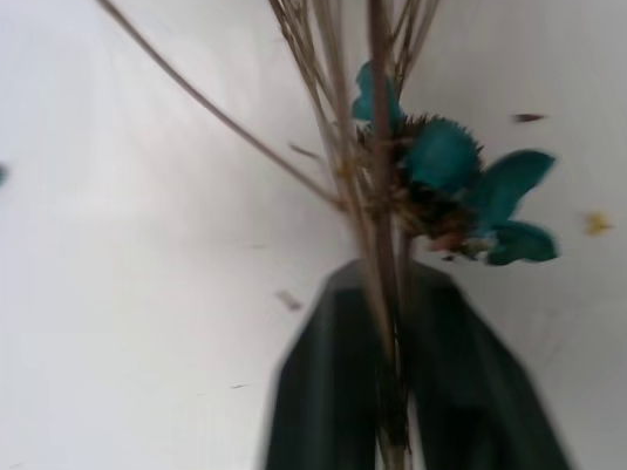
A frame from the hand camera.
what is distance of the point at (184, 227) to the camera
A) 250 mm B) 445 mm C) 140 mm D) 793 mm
C)
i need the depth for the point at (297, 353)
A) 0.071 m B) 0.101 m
A)
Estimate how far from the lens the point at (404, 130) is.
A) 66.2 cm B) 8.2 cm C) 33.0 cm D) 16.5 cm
B)
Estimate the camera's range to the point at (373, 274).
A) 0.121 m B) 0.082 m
B)
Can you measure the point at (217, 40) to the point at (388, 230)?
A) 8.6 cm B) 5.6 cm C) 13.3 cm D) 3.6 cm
A)
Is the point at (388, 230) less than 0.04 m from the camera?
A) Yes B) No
B)
